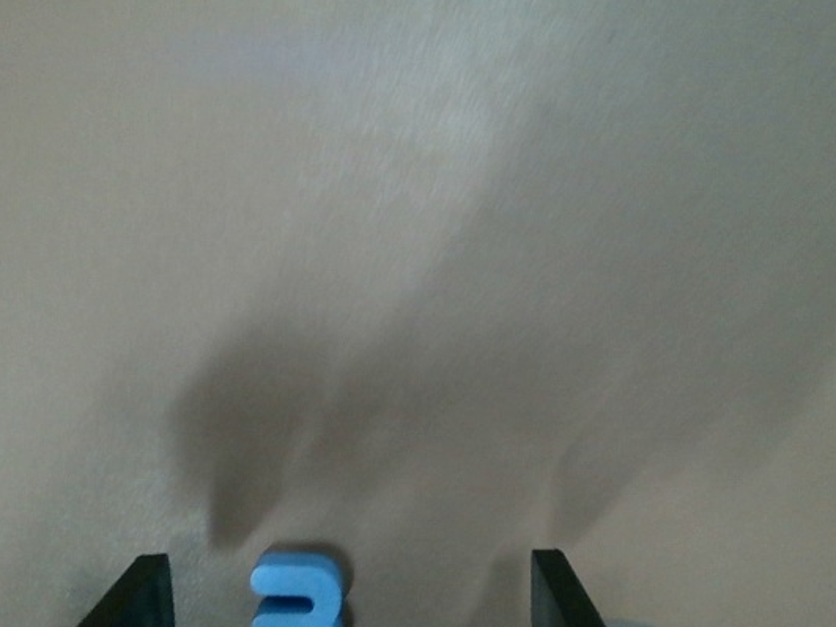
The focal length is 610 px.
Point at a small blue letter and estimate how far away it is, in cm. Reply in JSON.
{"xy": [296, 626], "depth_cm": 16.2}
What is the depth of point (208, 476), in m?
0.166
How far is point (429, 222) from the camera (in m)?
0.158
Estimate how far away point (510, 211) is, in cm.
15.8
